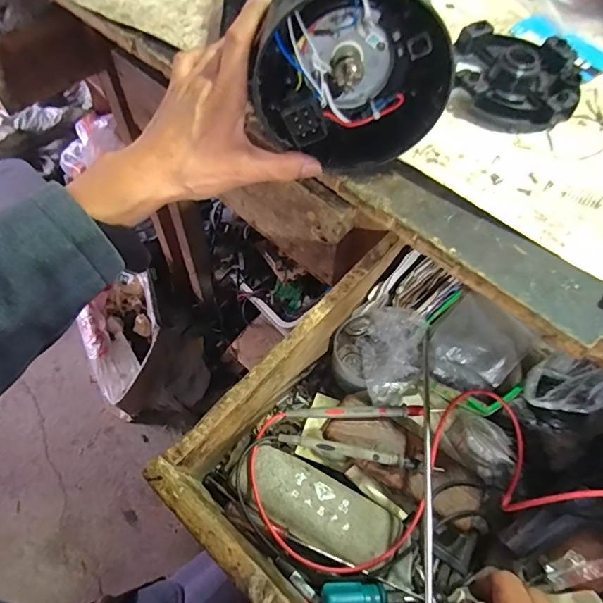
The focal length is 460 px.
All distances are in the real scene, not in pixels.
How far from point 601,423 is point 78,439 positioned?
1.03m

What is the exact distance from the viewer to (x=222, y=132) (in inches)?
13.38

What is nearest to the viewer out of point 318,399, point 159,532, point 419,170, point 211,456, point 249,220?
point 419,170

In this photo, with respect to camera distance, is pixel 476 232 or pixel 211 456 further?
pixel 211 456

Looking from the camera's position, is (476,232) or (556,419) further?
(556,419)

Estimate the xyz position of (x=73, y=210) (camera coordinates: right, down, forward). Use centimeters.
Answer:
(-15.7, -6.3, 31.5)

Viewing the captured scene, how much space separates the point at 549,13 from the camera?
1.650 ft

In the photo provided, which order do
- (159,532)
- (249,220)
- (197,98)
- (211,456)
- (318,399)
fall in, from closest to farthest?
1. (197,98)
2. (211,456)
3. (318,399)
4. (249,220)
5. (159,532)

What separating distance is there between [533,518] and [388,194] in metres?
0.29

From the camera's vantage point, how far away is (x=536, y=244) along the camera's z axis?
340 millimetres

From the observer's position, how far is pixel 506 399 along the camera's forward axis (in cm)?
42.5

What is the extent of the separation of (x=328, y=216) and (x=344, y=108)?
4.65 inches

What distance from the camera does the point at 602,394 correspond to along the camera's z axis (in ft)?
1.32

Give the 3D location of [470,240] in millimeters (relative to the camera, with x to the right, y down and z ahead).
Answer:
(126, -46, 341)

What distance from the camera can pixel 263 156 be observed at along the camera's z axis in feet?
1.14

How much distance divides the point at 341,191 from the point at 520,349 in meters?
0.22

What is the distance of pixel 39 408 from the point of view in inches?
42.37

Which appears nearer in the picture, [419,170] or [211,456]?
[419,170]

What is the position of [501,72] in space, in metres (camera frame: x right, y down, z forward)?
(0.185, -0.212, 0.423)

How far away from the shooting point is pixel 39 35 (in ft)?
2.08

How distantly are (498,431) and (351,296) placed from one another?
7.00 inches

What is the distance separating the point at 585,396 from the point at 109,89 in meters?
0.80

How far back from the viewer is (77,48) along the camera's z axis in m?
0.67
